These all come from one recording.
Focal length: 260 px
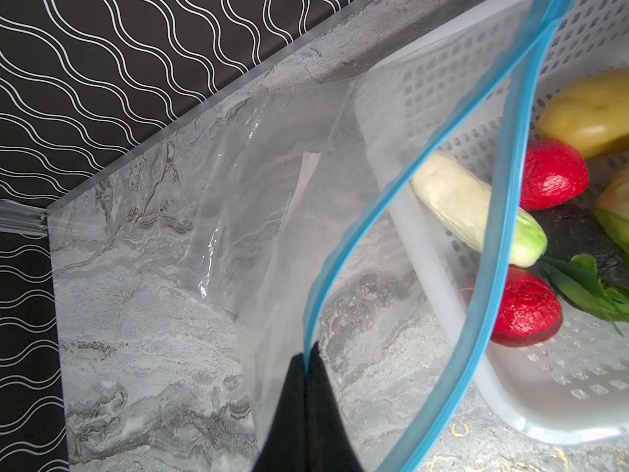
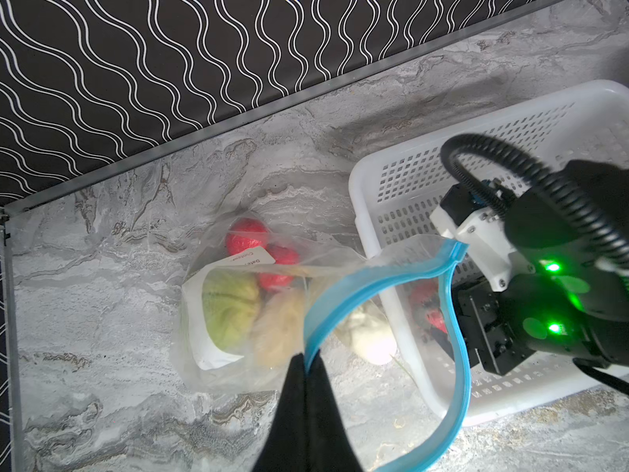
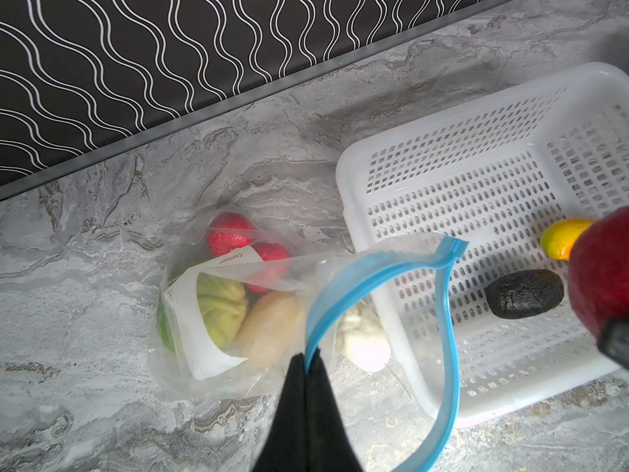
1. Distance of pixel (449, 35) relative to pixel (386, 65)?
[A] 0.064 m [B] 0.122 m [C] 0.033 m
[B] 0.122 m
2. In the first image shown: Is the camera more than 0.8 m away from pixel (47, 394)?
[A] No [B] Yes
[A] No
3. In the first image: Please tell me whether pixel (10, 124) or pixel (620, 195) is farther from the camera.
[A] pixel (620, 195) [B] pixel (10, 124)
[B] pixel (10, 124)
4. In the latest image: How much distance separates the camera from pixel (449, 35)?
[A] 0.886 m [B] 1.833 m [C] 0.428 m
[C] 0.428 m
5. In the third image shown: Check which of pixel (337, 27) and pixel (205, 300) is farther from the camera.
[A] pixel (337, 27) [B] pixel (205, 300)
[A] pixel (337, 27)
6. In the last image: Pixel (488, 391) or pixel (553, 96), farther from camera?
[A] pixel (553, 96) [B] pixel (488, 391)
[A] pixel (553, 96)
